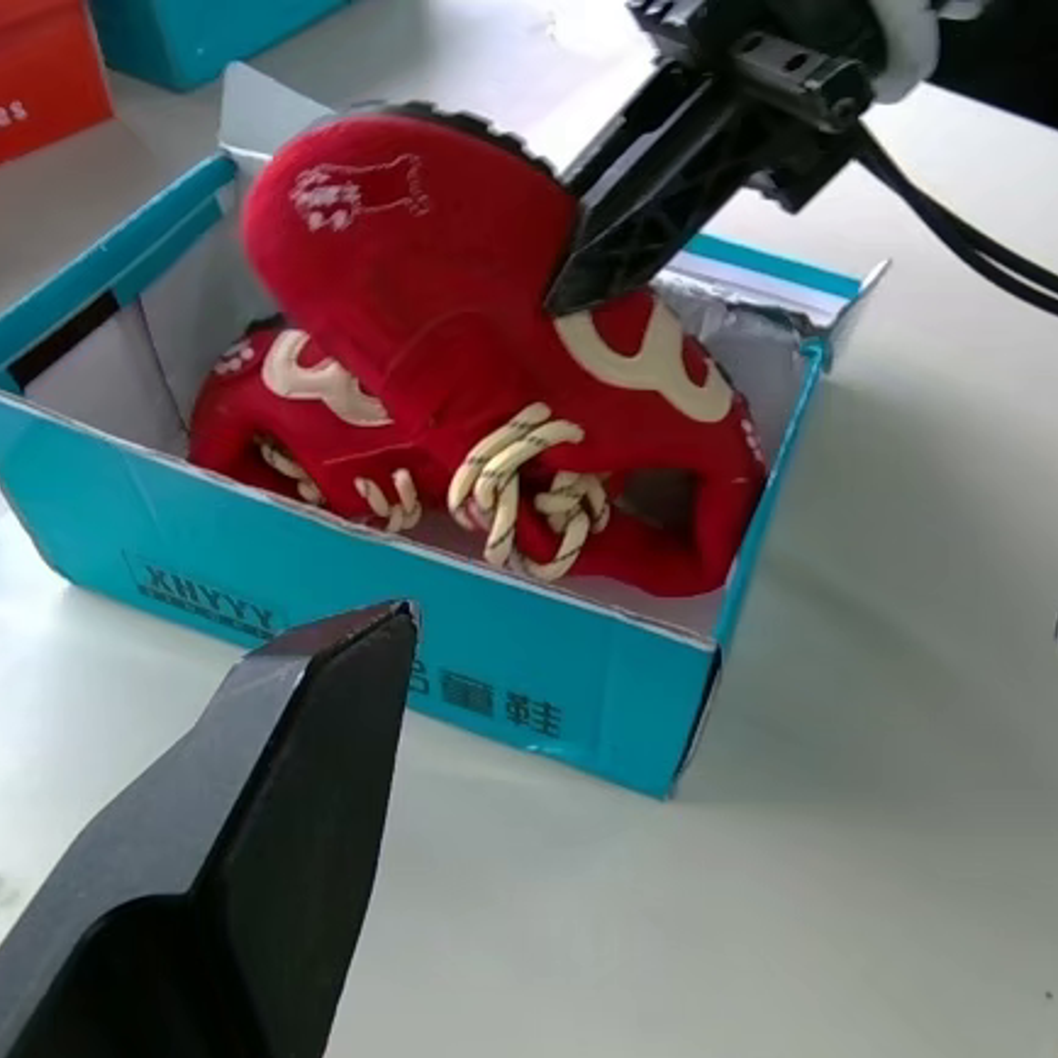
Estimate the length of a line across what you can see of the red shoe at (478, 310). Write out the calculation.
Real span ≈ 16.9 cm
Edges: (328, 125), (706, 590)
Apparent span = √((706 - 328)² + (590 - 125)²) = 599 px
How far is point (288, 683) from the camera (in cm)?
7.5
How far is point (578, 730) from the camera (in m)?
0.269
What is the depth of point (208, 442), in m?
0.299
